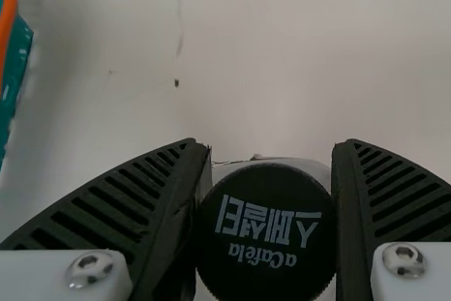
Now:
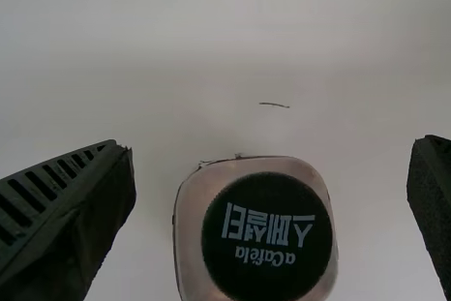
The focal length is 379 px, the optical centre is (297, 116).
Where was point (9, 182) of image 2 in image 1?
on the gripper
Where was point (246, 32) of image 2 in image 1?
[412, 138]
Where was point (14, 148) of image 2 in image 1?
hidden
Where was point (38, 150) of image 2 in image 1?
hidden
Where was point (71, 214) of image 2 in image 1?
on the gripper
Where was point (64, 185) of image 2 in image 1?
on the gripper
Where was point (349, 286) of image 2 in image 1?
out of view
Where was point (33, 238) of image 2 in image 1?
on the gripper
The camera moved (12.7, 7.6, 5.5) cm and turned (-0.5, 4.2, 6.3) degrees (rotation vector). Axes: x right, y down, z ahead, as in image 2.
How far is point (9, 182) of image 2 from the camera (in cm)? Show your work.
Match in image 1: it moves with the camera, so can't triangulate
Depth ≈ 8.9 cm
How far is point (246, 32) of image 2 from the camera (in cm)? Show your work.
Match in image 1: (412, 138)
Lens distortion: small
Without the rotation = (412, 138) rotated by (0.5, -4.2, -6.3) degrees = (384, 123)
Disparity in x = 384 − 246 = 138 px
Pixels from centre = 384 − 297 = 87 px
Depth = (focal length × move right − pixels from centre × move ahead) ÷ disparity = (379 × 12.7 − 87 × 5.5) ÷ 138 = (4813.3 − 478.5) ÷ 138 = 4334.8 ÷ 138 = 31.4 cm
